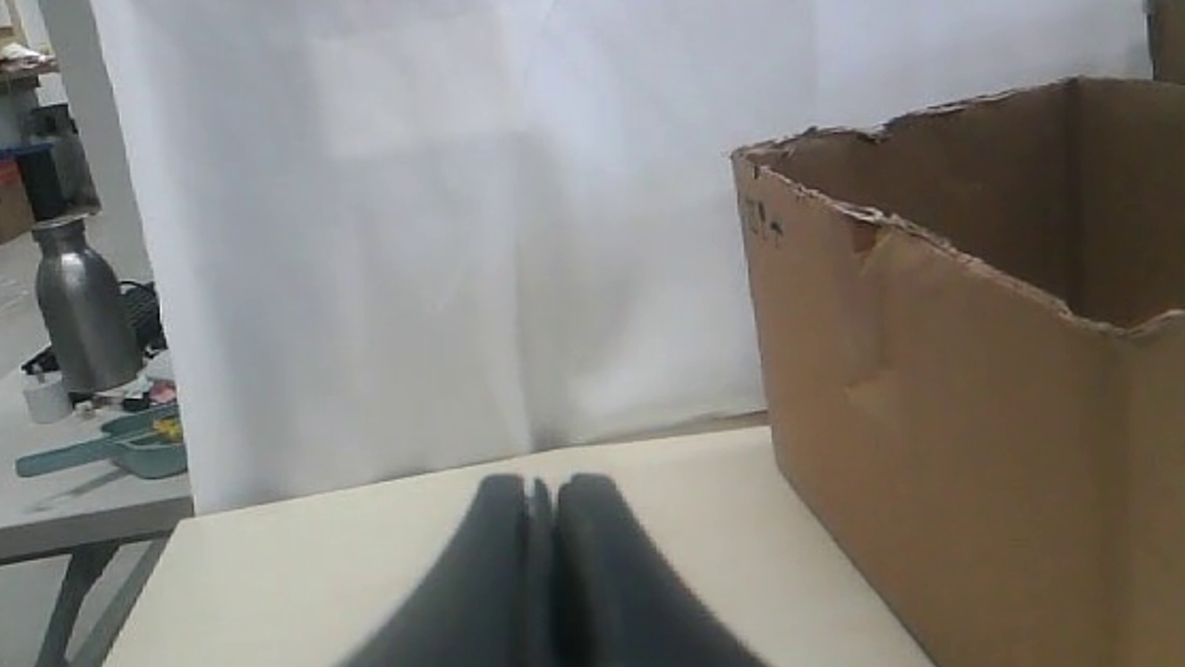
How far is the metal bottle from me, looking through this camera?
39.4 inches
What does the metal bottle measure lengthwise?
6.6 inches
